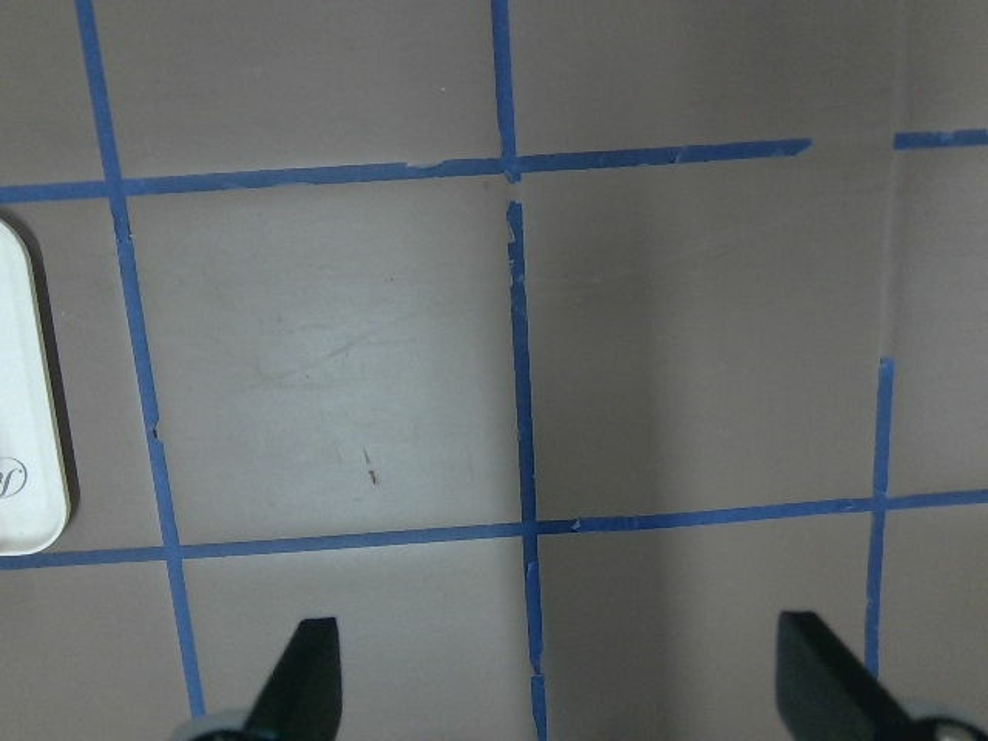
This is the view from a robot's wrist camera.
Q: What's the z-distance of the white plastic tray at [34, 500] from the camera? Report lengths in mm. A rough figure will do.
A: 470
